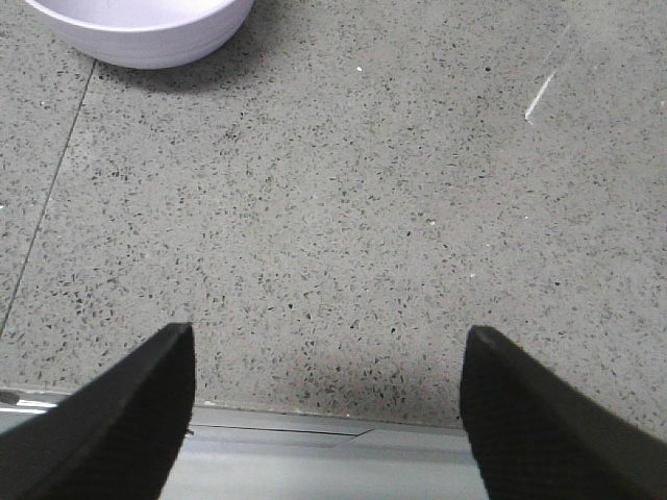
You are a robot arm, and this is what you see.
### The bowl — how far ahead of the fingertips along the approach axis?
A. 163 mm B. 114 mm
A. 163 mm

### You're trying to reach the bowl. Move left or right?
A. left B. right
A. left

### The bowl: does the gripper go up or down in its camera picture to point straight at it?
A. up B. down
A. up

